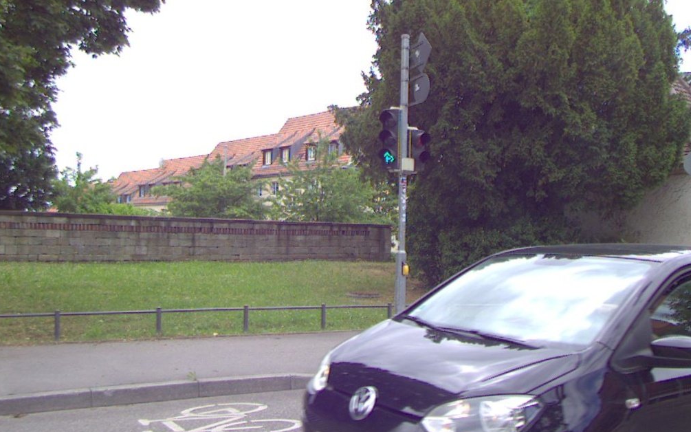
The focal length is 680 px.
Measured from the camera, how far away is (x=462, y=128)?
13.1m

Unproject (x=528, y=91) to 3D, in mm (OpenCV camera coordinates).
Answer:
(3266, -2147, 12483)

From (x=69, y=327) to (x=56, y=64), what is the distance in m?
5.58

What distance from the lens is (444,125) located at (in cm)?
1295

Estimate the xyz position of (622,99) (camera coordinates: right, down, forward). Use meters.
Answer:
(5.12, -2.08, 13.03)

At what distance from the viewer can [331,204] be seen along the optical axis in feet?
90.5

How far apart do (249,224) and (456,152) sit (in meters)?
9.57

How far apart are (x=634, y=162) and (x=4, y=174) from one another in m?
14.3

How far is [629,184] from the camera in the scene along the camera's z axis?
43.6ft

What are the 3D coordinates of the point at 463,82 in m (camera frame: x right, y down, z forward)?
(2.38, -2.59, 14.00)

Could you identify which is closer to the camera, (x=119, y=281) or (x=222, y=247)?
(x=119, y=281)

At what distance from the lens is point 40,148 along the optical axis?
16.9m

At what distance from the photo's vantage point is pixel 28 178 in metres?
17.5

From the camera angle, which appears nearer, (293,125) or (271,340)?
(271,340)

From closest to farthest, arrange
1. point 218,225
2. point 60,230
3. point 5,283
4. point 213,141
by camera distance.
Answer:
point 5,283, point 60,230, point 218,225, point 213,141

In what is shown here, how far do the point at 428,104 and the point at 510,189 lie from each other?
2763 mm

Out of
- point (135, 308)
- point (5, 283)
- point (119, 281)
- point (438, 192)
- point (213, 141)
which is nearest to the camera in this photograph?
point (135, 308)

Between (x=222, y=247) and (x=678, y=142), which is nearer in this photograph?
(x=678, y=142)

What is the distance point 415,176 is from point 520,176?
7.16 feet

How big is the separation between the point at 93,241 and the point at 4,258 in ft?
11.1

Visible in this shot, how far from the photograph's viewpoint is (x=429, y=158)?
14198 millimetres

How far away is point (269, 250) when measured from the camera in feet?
69.8

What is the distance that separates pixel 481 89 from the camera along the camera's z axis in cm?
1252
